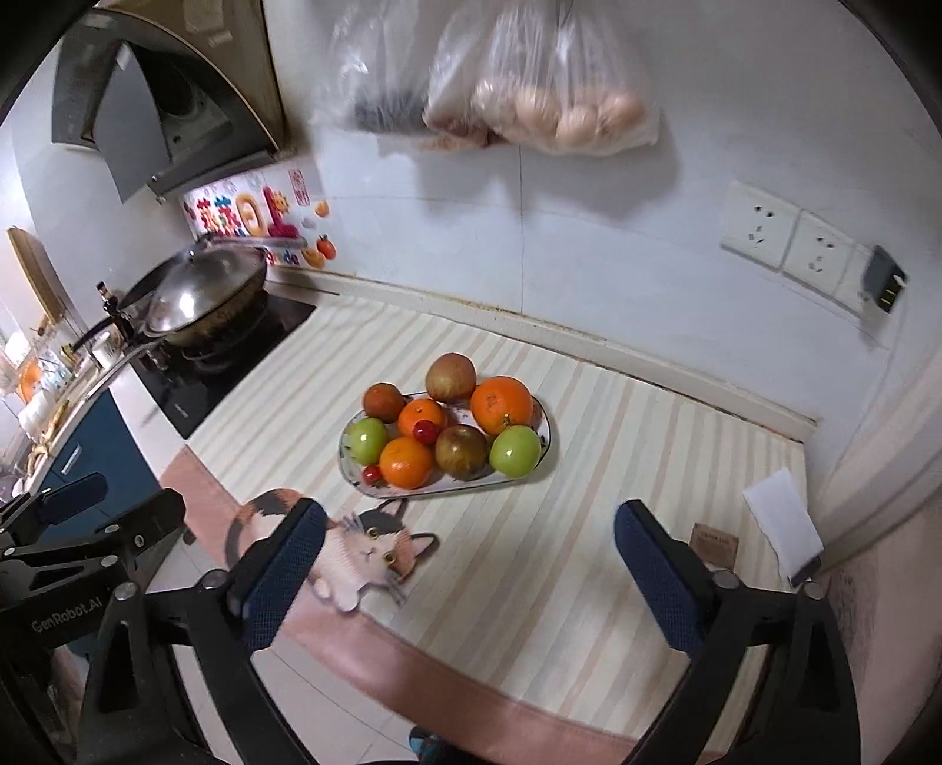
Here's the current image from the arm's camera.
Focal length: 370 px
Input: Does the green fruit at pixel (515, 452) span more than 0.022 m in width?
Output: Yes
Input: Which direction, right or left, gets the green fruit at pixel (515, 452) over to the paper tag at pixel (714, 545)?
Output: Right
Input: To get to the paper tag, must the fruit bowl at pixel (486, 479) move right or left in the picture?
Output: Right
